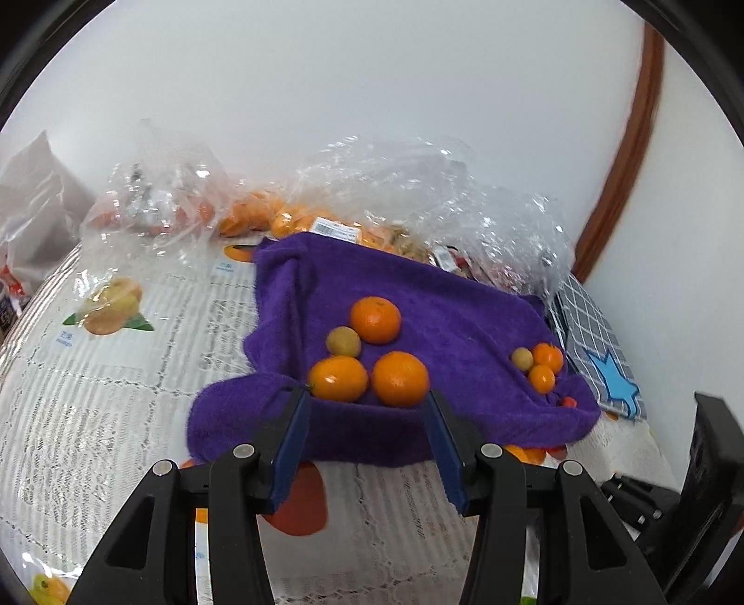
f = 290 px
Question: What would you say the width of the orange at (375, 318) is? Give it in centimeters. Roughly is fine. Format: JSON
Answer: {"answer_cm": 4}

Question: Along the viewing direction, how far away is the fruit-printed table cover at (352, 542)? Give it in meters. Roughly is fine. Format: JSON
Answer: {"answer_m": 0.12}

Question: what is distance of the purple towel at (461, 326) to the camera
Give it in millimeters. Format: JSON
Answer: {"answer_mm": 310}

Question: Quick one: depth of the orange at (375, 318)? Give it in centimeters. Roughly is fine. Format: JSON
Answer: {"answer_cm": 22}

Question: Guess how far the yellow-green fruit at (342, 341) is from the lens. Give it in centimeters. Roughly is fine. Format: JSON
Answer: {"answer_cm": 20}

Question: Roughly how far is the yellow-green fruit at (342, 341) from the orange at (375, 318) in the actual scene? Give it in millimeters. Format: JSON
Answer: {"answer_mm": 37}

